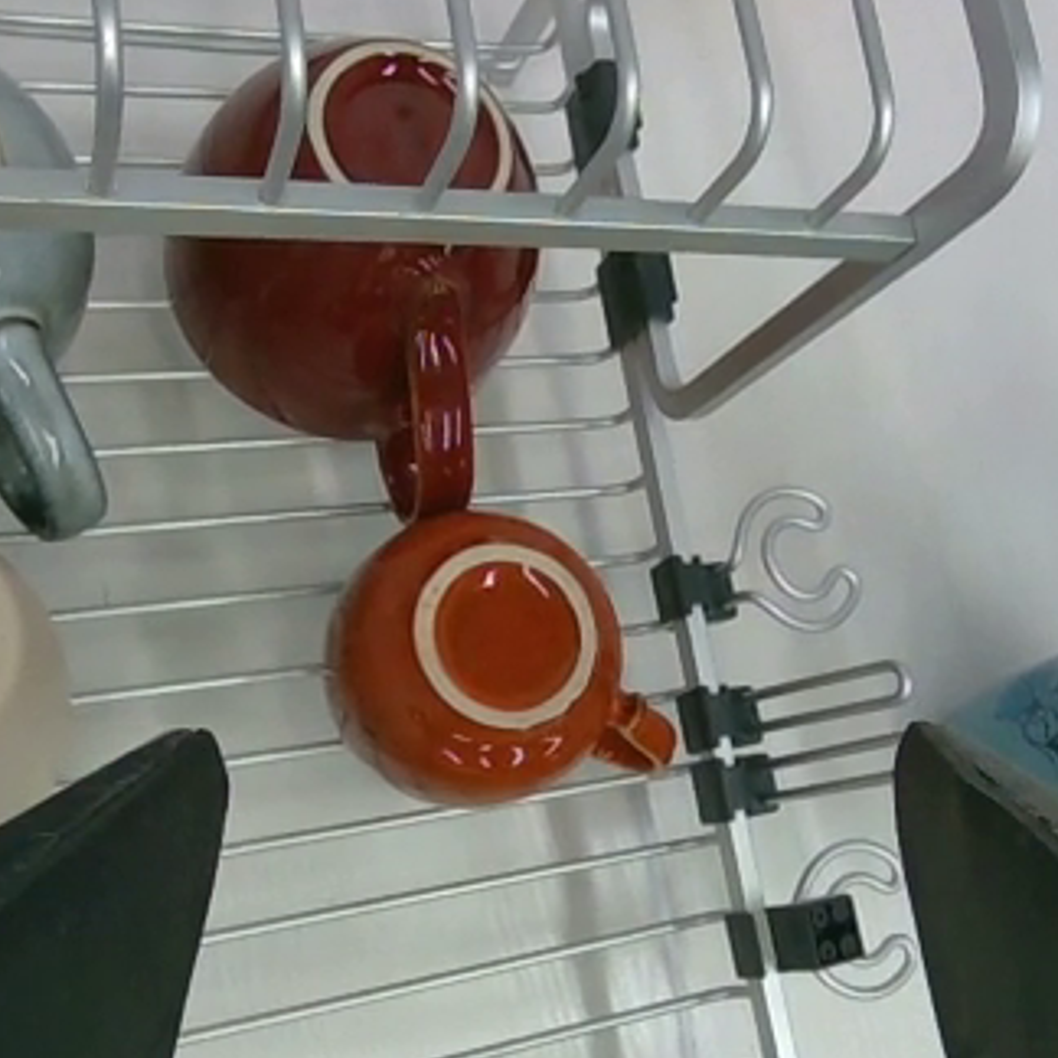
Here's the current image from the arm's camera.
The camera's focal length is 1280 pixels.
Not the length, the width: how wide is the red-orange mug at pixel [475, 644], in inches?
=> 3.1 inches.
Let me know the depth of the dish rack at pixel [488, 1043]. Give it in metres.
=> 0.410 metres.
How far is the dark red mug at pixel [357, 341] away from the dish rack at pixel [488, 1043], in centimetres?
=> 22.5 centimetres.
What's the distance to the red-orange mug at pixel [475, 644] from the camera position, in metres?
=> 0.330 metres.
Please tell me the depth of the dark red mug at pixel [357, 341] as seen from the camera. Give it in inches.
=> 13.6 inches.
